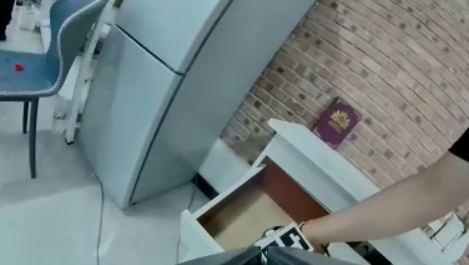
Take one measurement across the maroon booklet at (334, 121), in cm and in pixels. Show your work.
True span ≈ 15.8 cm
Edge pixels: (323, 112), (348, 133)
Span in pixels = √((348 − 323)² + (133 − 112)²) = 33 px
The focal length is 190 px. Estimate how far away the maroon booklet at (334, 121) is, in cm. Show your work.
Depth = focal length × true span / span in pixels = 190 × 15.8 / 33 = 91.0 cm
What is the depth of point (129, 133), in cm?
61.7
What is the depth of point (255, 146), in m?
1.089
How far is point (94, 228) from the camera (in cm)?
60.4
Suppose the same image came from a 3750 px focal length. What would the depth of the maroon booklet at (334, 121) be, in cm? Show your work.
Depth = focal length × true span / span in pixels = 3750 × 15.8 / 33 = 1795.5 cm
